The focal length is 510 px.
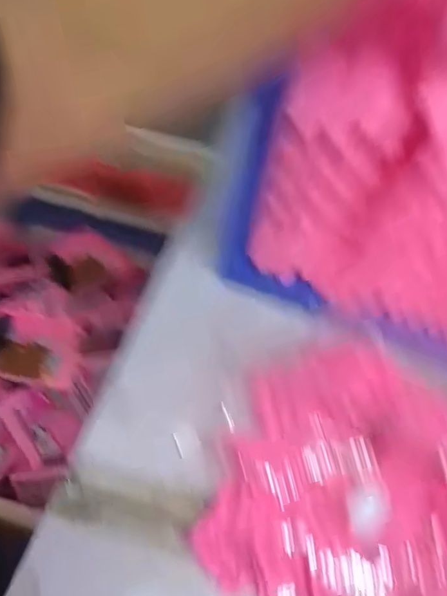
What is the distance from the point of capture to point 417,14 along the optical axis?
402mm

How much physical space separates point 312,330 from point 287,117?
20.3cm

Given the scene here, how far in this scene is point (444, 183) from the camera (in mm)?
420

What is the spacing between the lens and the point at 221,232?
53.0cm

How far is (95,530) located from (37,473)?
0.481m

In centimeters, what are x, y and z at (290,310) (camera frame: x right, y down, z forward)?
(6.4, 2.5, 55.7)

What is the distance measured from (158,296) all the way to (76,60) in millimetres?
314

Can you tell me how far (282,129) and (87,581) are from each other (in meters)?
0.383

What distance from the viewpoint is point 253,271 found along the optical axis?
551mm

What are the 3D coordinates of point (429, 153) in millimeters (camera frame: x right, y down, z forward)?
(137, -86, 411)

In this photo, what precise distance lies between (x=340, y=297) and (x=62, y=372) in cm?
52.2

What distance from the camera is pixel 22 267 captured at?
110.5 centimetres

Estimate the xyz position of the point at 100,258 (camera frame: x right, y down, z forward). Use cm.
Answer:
(-28.2, -6.3, 116.7)

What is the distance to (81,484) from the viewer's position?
1.276 feet

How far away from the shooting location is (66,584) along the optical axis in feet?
1.123

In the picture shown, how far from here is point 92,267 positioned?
1.157 metres

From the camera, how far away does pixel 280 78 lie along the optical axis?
0.413 metres
